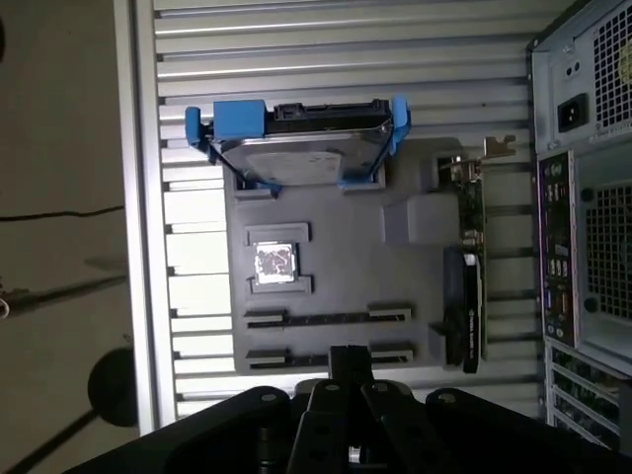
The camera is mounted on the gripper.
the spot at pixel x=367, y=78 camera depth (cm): 35.6
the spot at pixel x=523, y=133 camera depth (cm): 35.5
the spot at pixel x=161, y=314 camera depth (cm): 36.3
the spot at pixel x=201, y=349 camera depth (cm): 36.4
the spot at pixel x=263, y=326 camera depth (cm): 33.9
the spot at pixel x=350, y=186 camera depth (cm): 31.5
